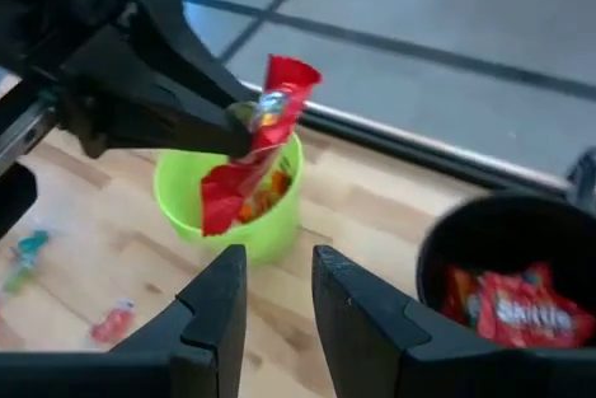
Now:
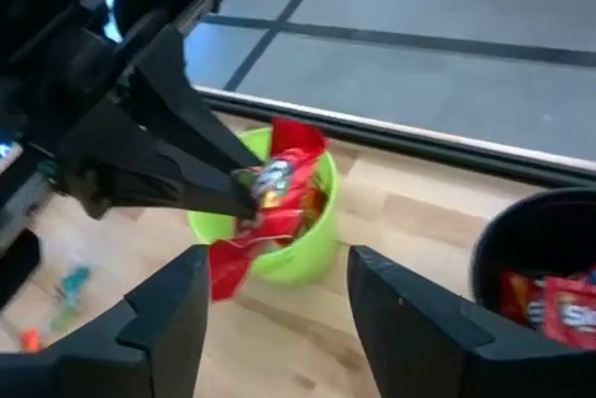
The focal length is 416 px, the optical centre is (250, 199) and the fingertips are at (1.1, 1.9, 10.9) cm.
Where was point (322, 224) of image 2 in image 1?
[283, 207]
